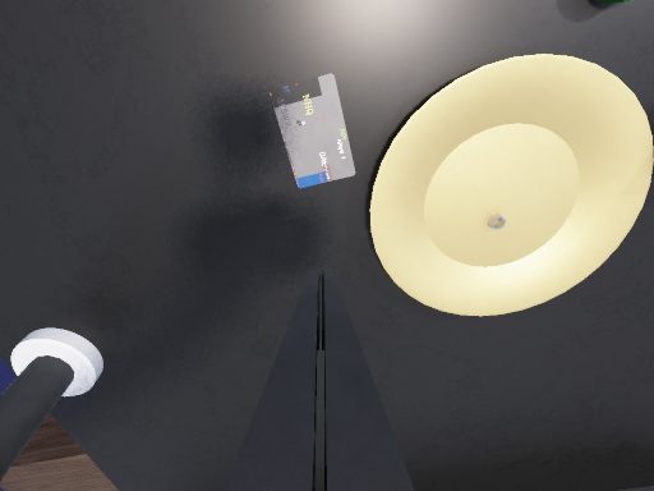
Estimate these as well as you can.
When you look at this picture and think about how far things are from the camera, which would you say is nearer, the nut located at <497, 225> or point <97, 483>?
nut located at <497, 225>
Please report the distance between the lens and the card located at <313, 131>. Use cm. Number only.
31.4
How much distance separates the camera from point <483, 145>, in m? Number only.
0.318
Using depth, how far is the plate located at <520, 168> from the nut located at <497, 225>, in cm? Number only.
5.5
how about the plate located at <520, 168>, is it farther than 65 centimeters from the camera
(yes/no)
no
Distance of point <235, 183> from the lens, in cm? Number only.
33.6
